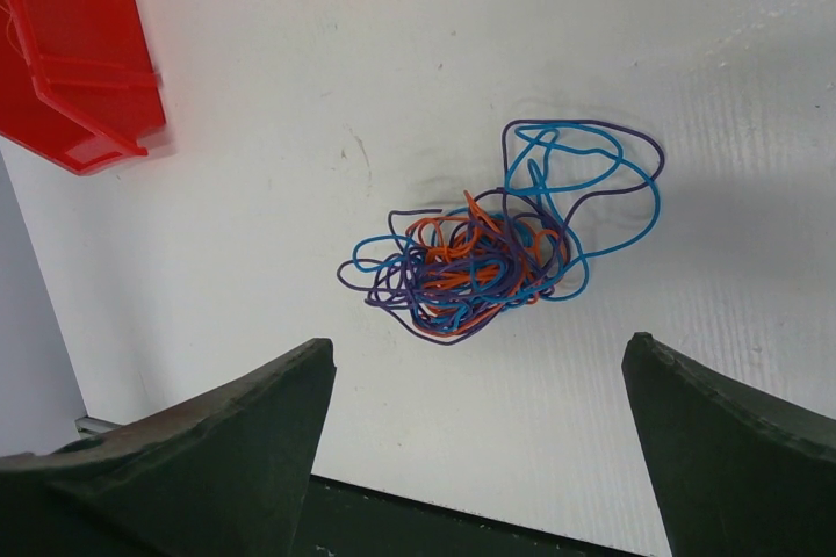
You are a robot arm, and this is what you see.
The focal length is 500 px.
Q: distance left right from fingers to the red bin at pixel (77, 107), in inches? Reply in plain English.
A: I need to move sideways to line up with the red bin at pixel (77, 107), and the move is 11.0 inches left.
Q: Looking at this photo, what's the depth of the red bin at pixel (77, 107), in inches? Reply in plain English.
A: Relative to the camera, the red bin at pixel (77, 107) sits at a depth of 13.6 inches.
